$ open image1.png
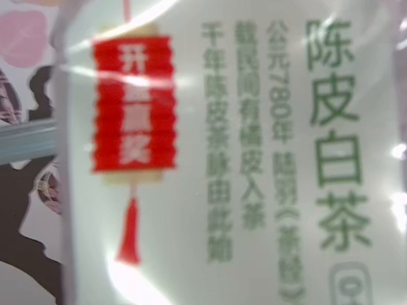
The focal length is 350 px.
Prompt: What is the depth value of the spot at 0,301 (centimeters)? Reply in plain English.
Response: In camera coordinates, the spot at 0,301 has a depth of 62.8 centimeters.

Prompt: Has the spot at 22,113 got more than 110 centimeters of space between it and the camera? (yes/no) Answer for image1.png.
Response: no

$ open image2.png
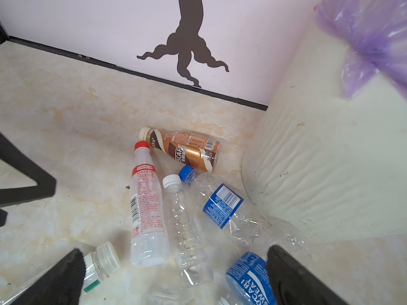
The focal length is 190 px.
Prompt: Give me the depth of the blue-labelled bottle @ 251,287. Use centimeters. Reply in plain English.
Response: The distance from the camera to the blue-labelled bottle @ 251,287 is 24.8 centimeters.

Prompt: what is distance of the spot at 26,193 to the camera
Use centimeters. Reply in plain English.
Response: The range from the camera to the spot at 26,193 is 12.6 centimeters.

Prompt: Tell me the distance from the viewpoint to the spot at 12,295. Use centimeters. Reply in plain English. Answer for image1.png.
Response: Measured from the camera, the spot at 12,295 is 62.4 centimeters away.

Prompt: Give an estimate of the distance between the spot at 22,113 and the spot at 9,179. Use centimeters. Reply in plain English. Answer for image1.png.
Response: The segment joining the spot at 22,113 and the spot at 9,179 has a length of 9.8 centimeters.

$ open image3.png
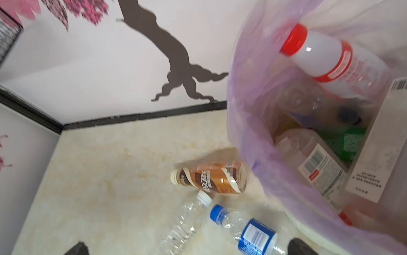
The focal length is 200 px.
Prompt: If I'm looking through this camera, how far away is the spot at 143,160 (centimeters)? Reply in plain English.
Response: Measured from the camera, the spot at 143,160 is 54.1 centimeters away.

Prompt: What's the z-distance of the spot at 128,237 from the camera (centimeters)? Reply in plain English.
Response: The spot at 128,237 has a depth from the camera of 45.3 centimeters.

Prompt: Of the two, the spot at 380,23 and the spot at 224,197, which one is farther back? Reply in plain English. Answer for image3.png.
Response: Between the spot at 380,23 and the spot at 224,197, the one lying at greater depth is the spot at 224,197.

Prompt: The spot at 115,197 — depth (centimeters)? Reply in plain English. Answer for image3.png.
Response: The spot at 115,197 is at a depth of 51.8 centimeters.

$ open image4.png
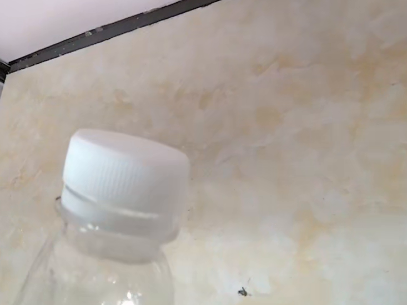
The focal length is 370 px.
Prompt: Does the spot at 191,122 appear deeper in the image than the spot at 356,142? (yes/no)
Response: yes

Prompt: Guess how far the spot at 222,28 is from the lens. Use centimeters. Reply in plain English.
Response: From the lens, the spot at 222,28 is about 43.1 centimeters away.

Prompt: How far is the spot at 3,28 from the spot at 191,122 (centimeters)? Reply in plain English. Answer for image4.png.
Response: The distance separating the spot at 3,28 and the spot at 191,122 is roughly 43.1 centimeters.

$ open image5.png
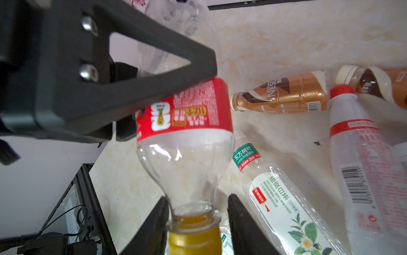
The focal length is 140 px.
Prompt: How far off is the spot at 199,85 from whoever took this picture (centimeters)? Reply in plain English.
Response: The range from the camera to the spot at 199,85 is 8.3 centimeters.

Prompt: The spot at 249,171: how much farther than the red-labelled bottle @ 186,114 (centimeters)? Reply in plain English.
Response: The offset in depth of the spot at 249,171 relative to the red-labelled bottle @ 186,114 is 13.5 centimeters.

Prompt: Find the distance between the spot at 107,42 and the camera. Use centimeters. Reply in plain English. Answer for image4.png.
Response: Looking through the camera, the spot at 107,42 is about 53.6 centimeters away.

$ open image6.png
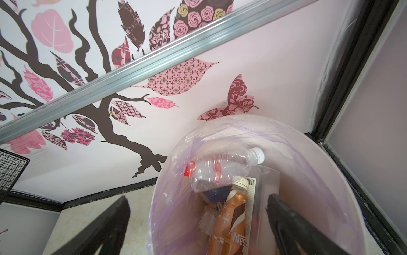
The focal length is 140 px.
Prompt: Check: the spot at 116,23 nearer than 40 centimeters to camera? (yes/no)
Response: yes

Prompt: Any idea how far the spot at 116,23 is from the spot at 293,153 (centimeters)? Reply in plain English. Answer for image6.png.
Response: The straight-line distance between the spot at 116,23 and the spot at 293,153 is 35.6 centimeters.

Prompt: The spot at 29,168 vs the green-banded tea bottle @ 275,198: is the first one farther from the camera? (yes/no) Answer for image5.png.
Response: yes

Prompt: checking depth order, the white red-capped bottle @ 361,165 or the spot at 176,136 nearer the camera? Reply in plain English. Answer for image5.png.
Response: Of the two, the white red-capped bottle @ 361,165 and the spot at 176,136, the one nearest the camera is the spot at 176,136.

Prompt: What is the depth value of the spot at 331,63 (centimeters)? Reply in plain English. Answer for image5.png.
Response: Judging by eye, the spot at 331,63 is 25.8 centimeters from the camera.

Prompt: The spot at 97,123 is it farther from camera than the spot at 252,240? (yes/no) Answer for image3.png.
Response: yes

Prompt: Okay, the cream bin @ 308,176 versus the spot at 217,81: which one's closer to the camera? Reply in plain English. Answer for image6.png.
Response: Of the cream bin @ 308,176 and the spot at 217,81, nearest the camera position is the cream bin @ 308,176.

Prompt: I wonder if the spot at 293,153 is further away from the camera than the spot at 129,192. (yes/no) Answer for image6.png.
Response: no

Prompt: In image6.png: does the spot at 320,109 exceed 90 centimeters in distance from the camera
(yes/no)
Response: no

